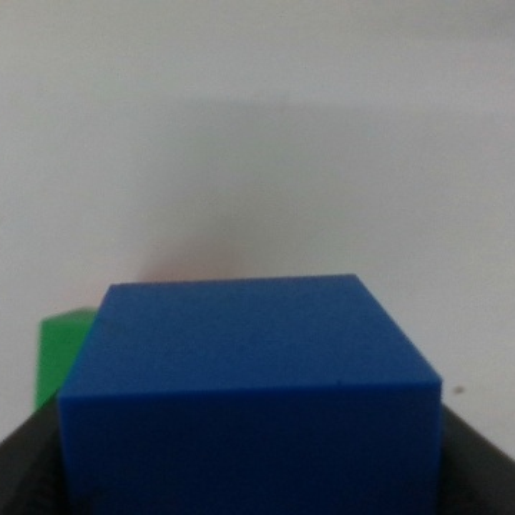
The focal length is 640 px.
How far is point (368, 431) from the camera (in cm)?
9.5
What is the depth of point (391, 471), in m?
0.097
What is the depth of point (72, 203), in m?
0.300
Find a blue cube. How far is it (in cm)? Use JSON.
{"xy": [251, 394], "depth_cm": 9.1}
